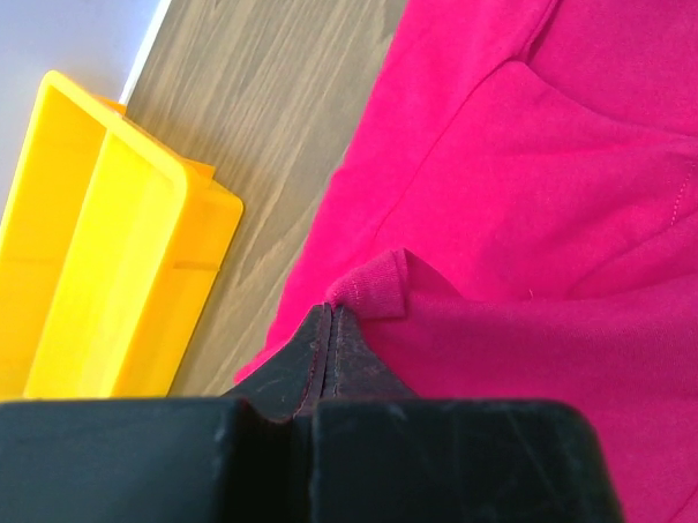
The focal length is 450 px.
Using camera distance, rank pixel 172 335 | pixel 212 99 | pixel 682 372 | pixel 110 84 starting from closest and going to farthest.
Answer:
pixel 682 372 < pixel 172 335 < pixel 212 99 < pixel 110 84

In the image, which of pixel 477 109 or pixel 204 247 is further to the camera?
pixel 204 247

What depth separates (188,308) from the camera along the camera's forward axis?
0.329m

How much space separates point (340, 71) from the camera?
0.285 metres

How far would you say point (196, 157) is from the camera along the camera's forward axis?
364 mm

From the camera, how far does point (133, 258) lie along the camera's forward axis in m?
0.405

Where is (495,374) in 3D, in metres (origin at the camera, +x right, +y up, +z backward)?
(0.068, -0.053, -0.208)

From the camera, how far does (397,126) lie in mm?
246

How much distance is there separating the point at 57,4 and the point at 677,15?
43.1cm

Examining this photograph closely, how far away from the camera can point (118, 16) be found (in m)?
0.401

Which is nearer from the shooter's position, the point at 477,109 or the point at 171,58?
the point at 477,109

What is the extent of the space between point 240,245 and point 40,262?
26.7 centimetres

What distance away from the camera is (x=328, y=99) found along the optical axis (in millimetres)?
290

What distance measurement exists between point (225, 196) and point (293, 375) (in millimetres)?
243

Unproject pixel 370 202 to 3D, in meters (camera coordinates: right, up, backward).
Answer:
(0.012, 0.033, -0.253)

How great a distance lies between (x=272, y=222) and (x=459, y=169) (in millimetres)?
139

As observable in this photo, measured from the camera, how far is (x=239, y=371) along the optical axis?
0.304 meters

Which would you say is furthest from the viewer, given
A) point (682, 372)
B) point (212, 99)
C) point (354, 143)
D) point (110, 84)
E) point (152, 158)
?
point (110, 84)

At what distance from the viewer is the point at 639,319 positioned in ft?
0.585

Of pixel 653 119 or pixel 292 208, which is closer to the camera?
pixel 653 119

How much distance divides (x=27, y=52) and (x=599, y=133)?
43.6 cm

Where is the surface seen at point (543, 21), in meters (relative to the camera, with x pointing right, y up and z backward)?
(0.090, 0.111, -0.207)

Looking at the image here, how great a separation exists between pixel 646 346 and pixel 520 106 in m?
0.118
